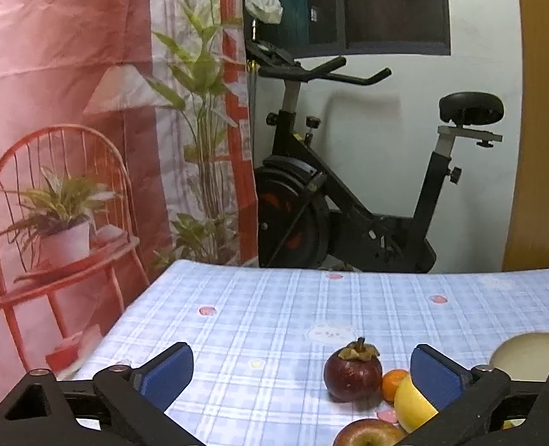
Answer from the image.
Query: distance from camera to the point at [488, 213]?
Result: 4.1 ft
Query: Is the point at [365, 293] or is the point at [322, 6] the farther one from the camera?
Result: the point at [322, 6]
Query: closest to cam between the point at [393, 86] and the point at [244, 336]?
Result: the point at [244, 336]
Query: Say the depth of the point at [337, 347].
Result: 1.4 ft
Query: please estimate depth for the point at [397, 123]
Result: 4.4 ft
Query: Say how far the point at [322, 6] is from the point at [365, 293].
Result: 5.0 ft
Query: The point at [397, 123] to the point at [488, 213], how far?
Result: 1.7 ft
